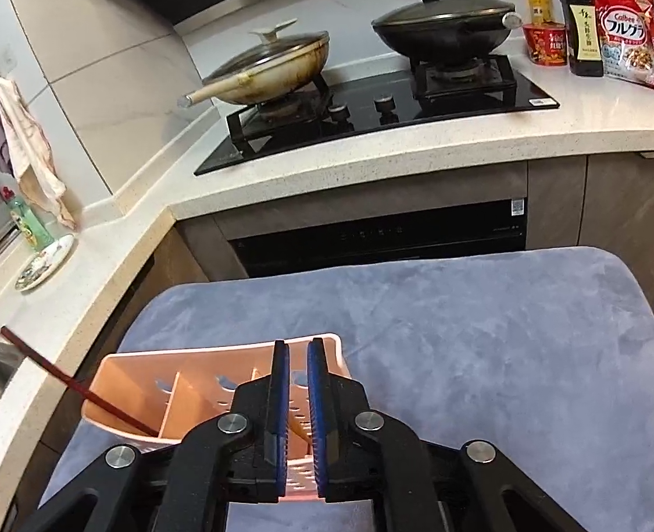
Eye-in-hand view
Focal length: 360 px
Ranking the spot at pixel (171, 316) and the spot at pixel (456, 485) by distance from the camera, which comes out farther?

spot at pixel (171, 316)

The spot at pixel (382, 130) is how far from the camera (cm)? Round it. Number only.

61

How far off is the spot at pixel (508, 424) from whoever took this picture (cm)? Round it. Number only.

26

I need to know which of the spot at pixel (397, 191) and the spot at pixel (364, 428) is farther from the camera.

spot at pixel (397, 191)

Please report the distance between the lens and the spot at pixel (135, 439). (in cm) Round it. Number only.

19

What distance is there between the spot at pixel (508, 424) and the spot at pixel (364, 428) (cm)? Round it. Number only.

25

